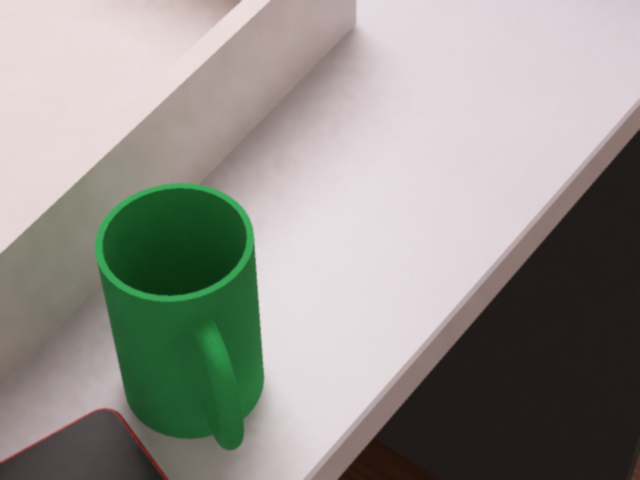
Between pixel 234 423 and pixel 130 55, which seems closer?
pixel 234 423

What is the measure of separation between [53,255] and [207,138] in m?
0.121

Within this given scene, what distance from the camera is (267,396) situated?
2.008 ft

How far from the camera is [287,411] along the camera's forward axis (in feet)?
1.989

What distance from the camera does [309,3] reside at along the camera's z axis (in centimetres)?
73.1

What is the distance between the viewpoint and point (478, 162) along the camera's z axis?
28.10 inches

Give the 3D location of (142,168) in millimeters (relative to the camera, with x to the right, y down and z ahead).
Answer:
(-88, -35, 648)

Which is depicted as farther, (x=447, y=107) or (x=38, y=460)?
(x=447, y=107)

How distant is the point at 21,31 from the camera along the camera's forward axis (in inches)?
31.04

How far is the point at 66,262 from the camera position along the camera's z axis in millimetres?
623

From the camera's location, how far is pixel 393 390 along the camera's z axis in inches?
24.47

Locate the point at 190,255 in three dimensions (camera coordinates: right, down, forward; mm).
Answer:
(-59, 7, 598)

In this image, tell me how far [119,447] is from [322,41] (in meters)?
0.291

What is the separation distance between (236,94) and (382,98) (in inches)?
3.71

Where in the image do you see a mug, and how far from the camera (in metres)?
(181,329), 0.537 metres

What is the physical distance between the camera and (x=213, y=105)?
684 mm

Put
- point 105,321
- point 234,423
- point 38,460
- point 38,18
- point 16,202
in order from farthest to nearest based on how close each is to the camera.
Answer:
point 38,18 → point 16,202 → point 105,321 → point 38,460 → point 234,423

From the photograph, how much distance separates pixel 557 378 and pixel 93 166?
2.494 ft
